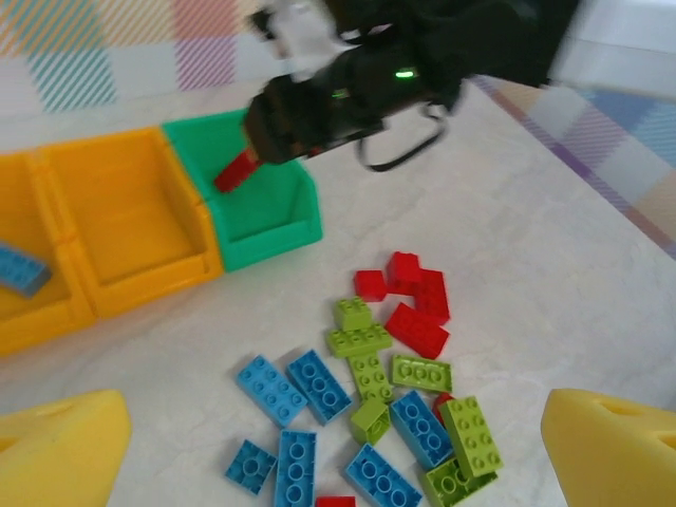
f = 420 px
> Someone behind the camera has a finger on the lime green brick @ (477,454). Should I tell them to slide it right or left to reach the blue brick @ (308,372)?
left
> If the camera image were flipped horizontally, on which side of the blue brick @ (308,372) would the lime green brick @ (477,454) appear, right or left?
left
